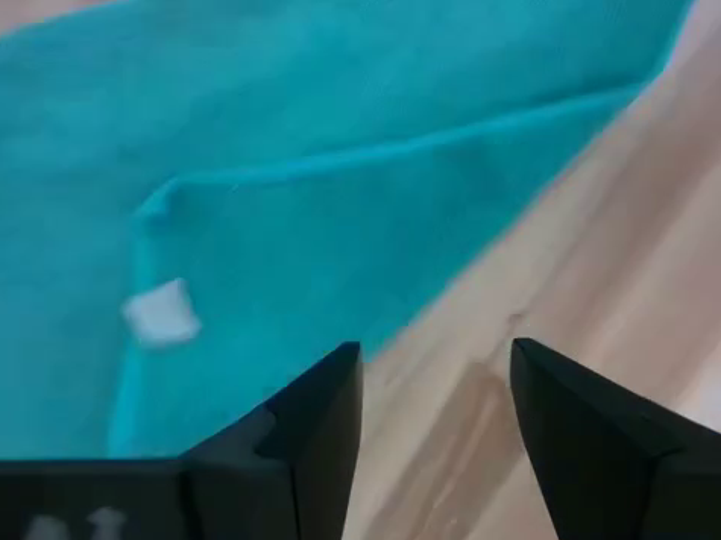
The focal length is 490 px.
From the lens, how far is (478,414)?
0.195 metres

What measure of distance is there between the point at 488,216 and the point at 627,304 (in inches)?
2.81

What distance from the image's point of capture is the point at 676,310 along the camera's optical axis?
205 millimetres

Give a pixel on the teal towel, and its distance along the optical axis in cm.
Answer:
(204, 196), 20.0 cm

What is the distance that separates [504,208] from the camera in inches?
8.16

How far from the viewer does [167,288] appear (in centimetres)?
19.5

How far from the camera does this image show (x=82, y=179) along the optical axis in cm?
19.9

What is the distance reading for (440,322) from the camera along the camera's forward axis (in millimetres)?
199

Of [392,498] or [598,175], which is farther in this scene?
[598,175]

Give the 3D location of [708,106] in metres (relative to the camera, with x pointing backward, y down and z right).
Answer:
(-0.220, -0.076, 0.162)

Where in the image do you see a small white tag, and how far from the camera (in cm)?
[161, 314], 19.3 cm

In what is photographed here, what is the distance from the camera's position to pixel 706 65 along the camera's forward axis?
0.223 m

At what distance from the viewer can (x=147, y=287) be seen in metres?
0.194

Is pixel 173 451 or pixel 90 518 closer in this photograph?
pixel 90 518

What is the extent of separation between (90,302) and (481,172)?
0.540 feet

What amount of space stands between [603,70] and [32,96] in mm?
244

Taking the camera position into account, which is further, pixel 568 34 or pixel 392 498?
pixel 568 34

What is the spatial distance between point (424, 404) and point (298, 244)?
81 mm

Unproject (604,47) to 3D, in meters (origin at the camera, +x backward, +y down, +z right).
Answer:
(-0.221, -0.103, 0.113)
